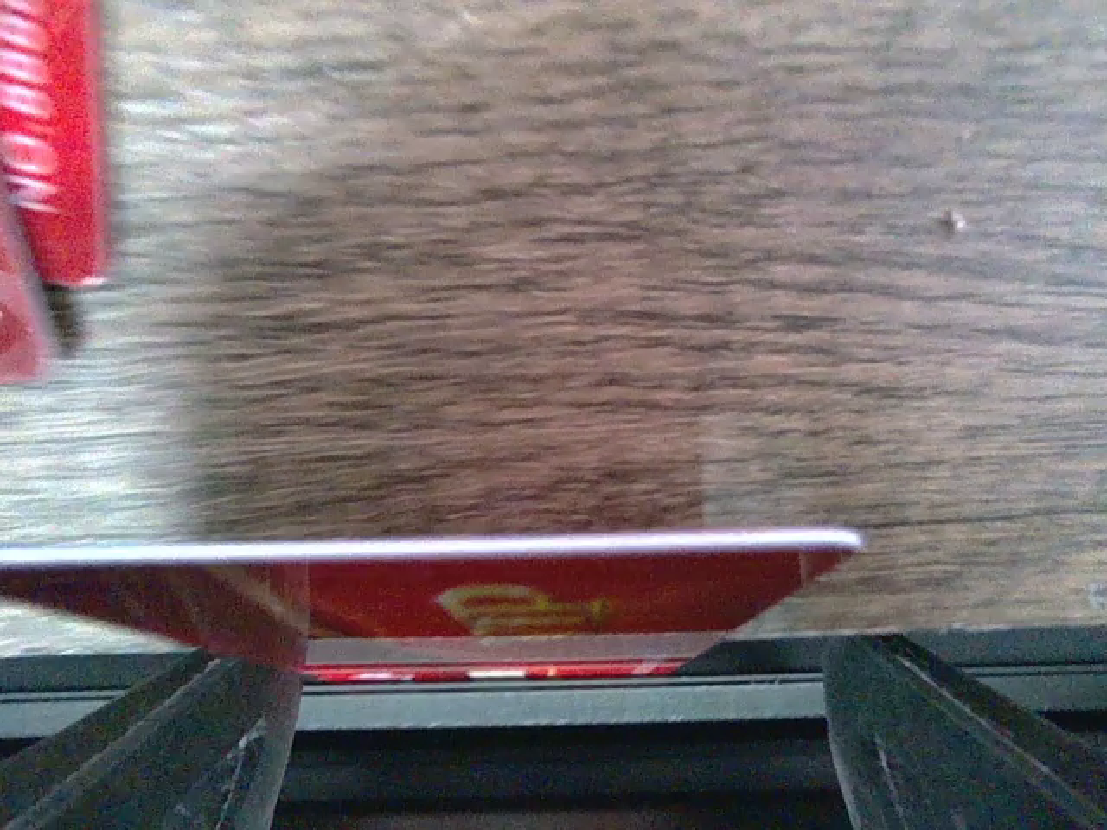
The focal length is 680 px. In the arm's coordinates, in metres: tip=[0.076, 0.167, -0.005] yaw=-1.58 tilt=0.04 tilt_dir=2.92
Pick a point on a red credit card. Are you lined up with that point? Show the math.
Red credit card: pixel (52, 151)
Where the gripper would land: (561, 658)
Error right in the picture ≈ -0.038 m
Error up in the picture ≈ 0.069 m
Picture right, in the arm's axes = (cos(yaw), sin(yaw)) = (cos(-1.58), sin(-1.58)) = (-0.009, -1.000)
Picture up, in the arm's axes = (-sin(yaw), cos(yaw)) = (1.000, -0.009)
Move = error right * picture right + error up * picture up = -0.038 * (-0.009, -1.000) + 0.069 * (1.000, -0.009) = (0.069, 0.037) m
Target = tip + move = (0.076, 0.167) + (0.069, 0.037) = (0.145, 0.204) m
Distance to move = sqrt(0.069^2 + 0.037^2) = 0.078 m
Lined up (within 0.02 m)? 0.078 >= 0.02, so no
